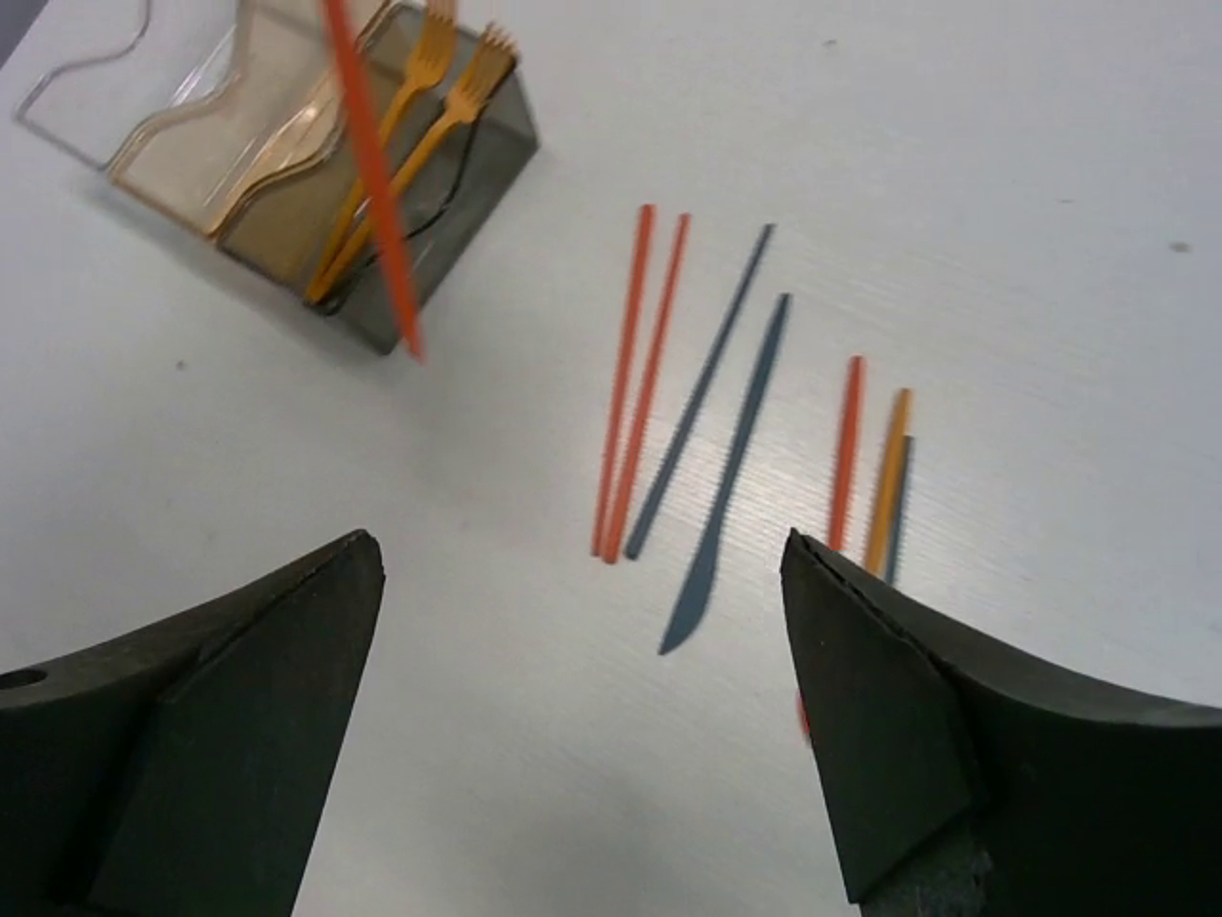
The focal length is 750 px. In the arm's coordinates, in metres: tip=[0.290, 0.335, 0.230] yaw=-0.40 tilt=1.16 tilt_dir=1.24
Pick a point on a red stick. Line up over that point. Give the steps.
Red stick: at (846, 449)
Spot straight below the gripper: (670, 625)
Offset right in the image ≈ 0.086 m
Offset up in the image ≈ 0.081 m
Image right, in the arm's axes = (cos(yaw), sin(yaw)) = (cos(-0.40), sin(-0.40)) = (0.921, -0.389)
Image up, in the arm's axes = (-sin(yaw), cos(yaw)) = (0.389, 0.921)
Move = offset right × image right + offset up × image up = 0.086 × (0.921, -0.389) + 0.081 × (0.389, 0.921) = (0.111, 0.041) m
Target = tip + move = (0.290, 0.335) + (0.111, 0.041) = (0.401, 0.376) m
Length of the move = √(0.111² + 0.041²) = 0.118 m
Already lined up (within 0.02 m)? 0.118 ≥ 0.02, so no
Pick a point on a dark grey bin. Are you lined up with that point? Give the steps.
Dark grey bin: at (468, 220)
Spot straight below the gripper: (670, 625)
Offset right in the image ≈ -0.104 m
Offset up in the image ≈ 0.215 m
Image right, in the arm's axes = (cos(yaw), sin(yaw)) = (cos(-0.40), sin(-0.40)) = (0.921, -0.389)
Image up, in the arm's axes = (-sin(yaw), cos(yaw)) = (0.389, 0.921)
Move = offset right × image right + offset up × image up = -0.104 × (0.921, -0.389) + 0.215 × (0.389, 0.921) = (-0.012, 0.238) m
Target = tip + move = (0.290, 0.335) + (-0.012, 0.238) = (0.278, 0.573) m
Length of the move = √((-0.012)² + 0.238²) = 0.238 m
Lined up (within 0.02 m)? 0.238 ≥ 0.02, so no
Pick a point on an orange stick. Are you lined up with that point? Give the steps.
Orange stick: at (888, 478)
Spot straight below the gripper: (670, 625)
Offset right in the image ≈ 0.104 m
Offset up in the image ≈ 0.067 m
Image right, in the arm's axes = (cos(yaw), sin(yaw)) = (cos(-0.40), sin(-0.40)) = (0.921, -0.389)
Image up, in the arm's axes = (-sin(yaw), cos(yaw)) = (0.389, 0.921)
Move = offset right × image right + offset up × image up = 0.104 × (0.921, -0.389) + 0.067 × (0.389, 0.921) = (0.122, 0.021) m
Target = tip + move = (0.290, 0.335) + (0.122, 0.021) = (0.412, 0.356) m
Length of the move = √(0.122² + 0.021²) = 0.124 m
Lined up (within 0.02 m)? 0.124 ≥ 0.02, so no
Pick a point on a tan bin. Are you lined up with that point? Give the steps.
Tan bin: at (210, 144)
Spot straight below the gripper: (670, 625)
Offset right in the image ≈ -0.251 m
Offset up in the image ≈ 0.264 m
Image right, in the arm's axes = (cos(yaw), sin(yaw)) = (cos(-0.40), sin(-0.40)) = (0.921, -0.389)
Image up, in the arm's axes = (-sin(yaw), cos(yaw)) = (0.389, 0.921)
Move = offset right × image right + offset up × image up = -0.251 × (0.921, -0.389) + 0.264 × (0.389, 0.921) = (-0.128, 0.341) m
Target = tip + move = (0.290, 0.335) + (-0.128, 0.341) = (0.162, 0.676) m
Length of the move = √((-0.128)² + 0.341²) = 0.364 m
Lined up (within 0.02 m)? 0.364 ≥ 0.02, so no
